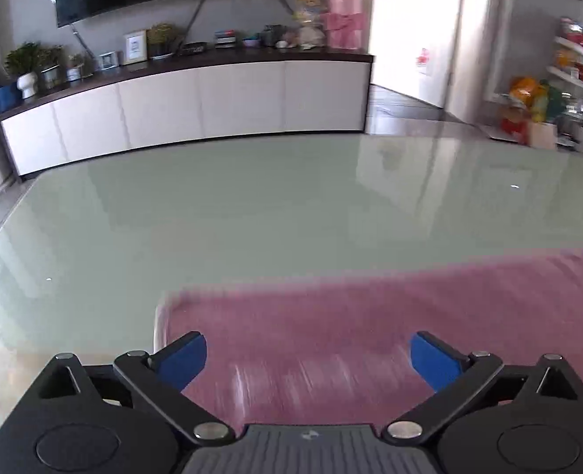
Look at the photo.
Work out how far the pink towel at (394, 304) is from the camera's viewpoint. (in centimetres) Just the number. If something is missing from the image, reply "unknown".
=> 21.6
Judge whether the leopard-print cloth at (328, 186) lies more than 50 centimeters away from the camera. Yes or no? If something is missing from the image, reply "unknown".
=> unknown
I want the depth gap: how far behind point (404, 282) is point (526, 55) in centimetres? Just the number.
=> 126.7
